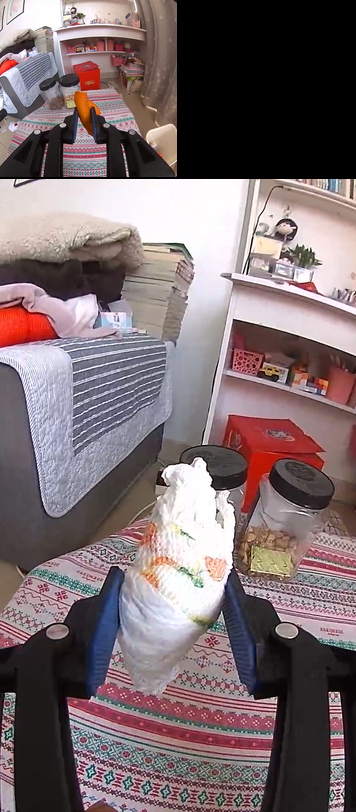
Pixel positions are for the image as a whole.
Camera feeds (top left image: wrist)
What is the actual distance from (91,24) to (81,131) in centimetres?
74.2

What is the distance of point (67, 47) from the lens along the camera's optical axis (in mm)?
929

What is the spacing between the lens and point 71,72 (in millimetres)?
1110

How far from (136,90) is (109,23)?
921mm

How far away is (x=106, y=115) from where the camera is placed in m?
0.384

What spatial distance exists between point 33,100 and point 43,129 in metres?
0.378

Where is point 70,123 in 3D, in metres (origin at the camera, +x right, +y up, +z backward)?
(-0.018, -0.037, -0.080)

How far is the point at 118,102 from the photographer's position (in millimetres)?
448

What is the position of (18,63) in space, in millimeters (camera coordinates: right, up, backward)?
(-613, 225, -519)

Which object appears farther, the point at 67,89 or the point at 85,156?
the point at 67,89

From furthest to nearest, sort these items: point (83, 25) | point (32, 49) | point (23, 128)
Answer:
point (32, 49)
point (83, 25)
point (23, 128)

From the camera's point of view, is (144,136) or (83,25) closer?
(144,136)

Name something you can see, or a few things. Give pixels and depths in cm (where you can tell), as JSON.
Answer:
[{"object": "table", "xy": [112, 122]}, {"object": "red box", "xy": [89, 76], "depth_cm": 88.9}, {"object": "white bin", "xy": [167, 140]}, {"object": "curtain", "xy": [167, 68]}]

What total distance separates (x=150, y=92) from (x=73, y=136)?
2.679 ft

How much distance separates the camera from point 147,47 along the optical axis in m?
0.590

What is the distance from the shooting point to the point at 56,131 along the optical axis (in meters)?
0.064

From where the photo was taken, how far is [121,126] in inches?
12.57

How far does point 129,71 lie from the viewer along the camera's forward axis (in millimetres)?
829
